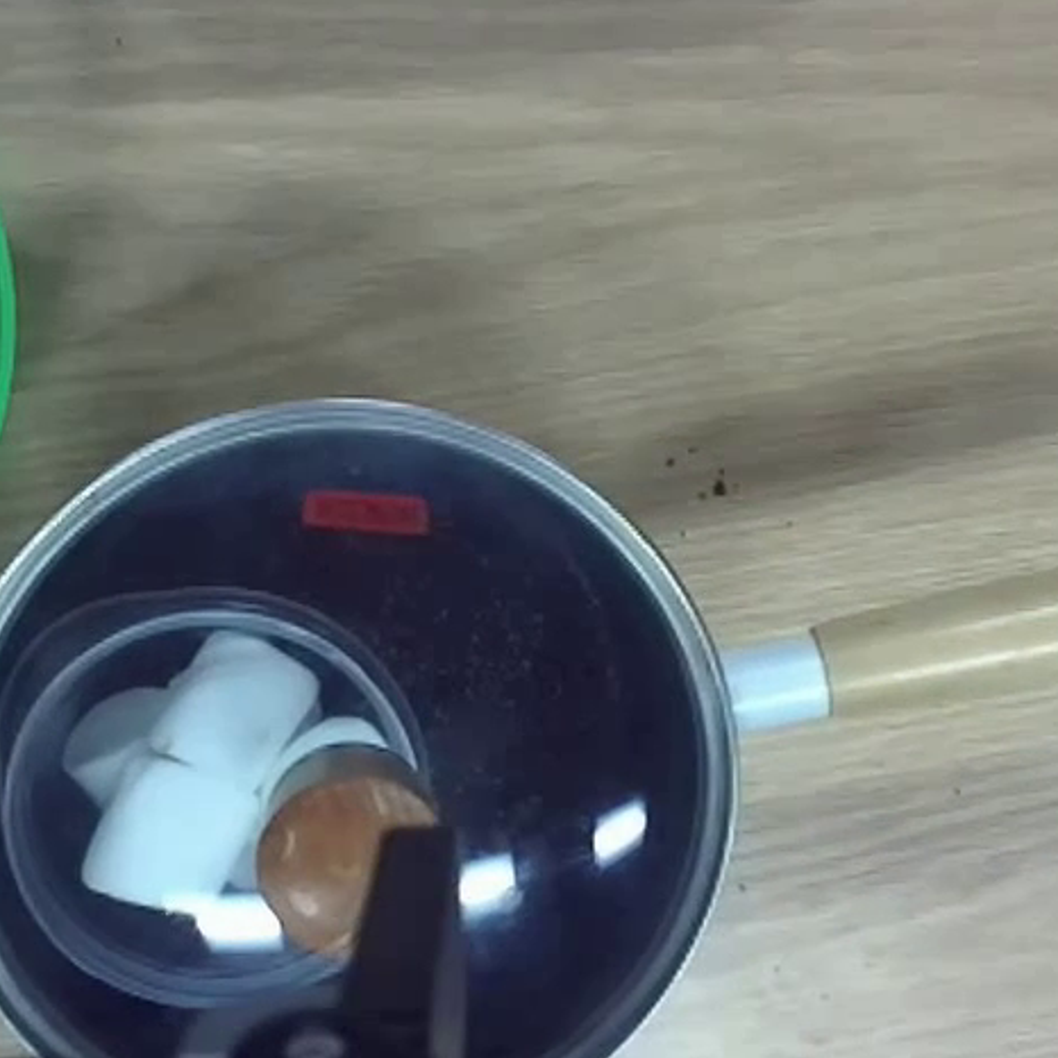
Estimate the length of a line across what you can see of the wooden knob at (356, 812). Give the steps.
Actual size ≈ 3.6 cm
Edges: (277, 916), (399, 757)
Apparent size = √((399 − 277)² + (916 − 757)²) = 200 px
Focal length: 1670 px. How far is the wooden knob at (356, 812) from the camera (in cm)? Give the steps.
Depth = focal length × actual size / apparent size = 1670 × 3.6 / 200 = 30.1 cm
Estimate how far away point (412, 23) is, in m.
0.40
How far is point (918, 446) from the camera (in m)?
0.44
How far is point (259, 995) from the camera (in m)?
0.36
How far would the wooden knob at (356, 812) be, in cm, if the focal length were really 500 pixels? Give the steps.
Depth = focal length × actual size / apparent size = 500 × 3.6 / 200 = 9.0 cm
